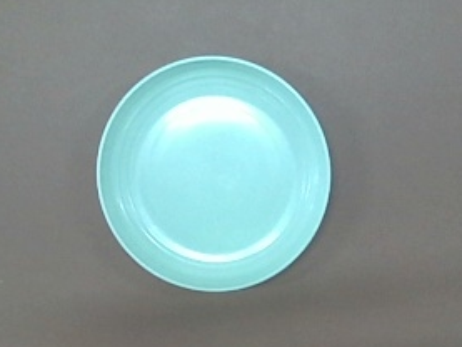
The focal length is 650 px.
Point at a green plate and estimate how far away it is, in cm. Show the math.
Location: (215, 170)
Opposite edges: (213, 57), (213, 291)
Span in the image = 291 - 57 = 234 px
True span: about 19.6 cm
Depth = focal length * true span / span in the image = 650 * 19.6 / 234 = 54.4 cm
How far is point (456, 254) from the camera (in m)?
0.577
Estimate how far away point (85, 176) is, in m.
0.572
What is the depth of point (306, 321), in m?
0.592
